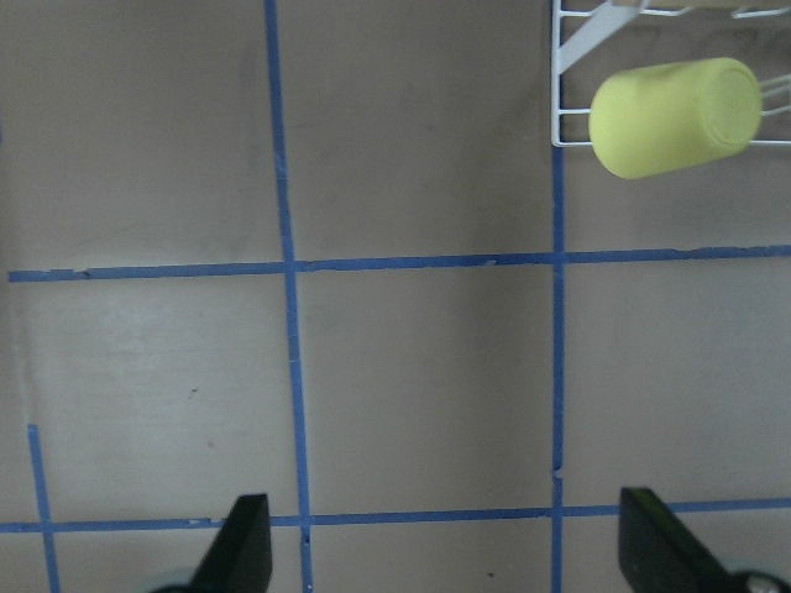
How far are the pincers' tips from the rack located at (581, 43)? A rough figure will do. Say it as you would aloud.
Thirty-seven centimetres
